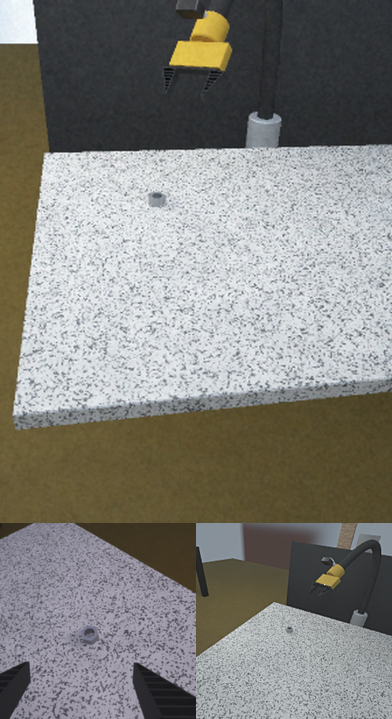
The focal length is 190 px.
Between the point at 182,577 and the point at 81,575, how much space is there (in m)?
1.31

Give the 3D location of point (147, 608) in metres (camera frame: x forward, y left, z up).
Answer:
(0.405, -0.106, 0.026)

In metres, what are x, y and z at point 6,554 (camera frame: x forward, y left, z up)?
(0.586, 0.285, 0.206)

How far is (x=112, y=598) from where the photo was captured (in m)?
0.43

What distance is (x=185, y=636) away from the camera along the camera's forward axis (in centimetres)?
35.8

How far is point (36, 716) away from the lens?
12.06 inches

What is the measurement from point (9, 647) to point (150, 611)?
11.85 inches

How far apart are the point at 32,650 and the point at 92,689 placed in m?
0.15

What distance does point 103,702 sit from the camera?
0.31 m

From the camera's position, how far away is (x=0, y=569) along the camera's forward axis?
21.53 inches

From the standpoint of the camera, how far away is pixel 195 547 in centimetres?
175.0

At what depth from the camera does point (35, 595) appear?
1.531 ft

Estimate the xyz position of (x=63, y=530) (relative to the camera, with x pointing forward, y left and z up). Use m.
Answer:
(0.632, 0.116, 0.304)

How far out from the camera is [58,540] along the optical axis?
1.972 ft

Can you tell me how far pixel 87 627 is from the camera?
0.37 m
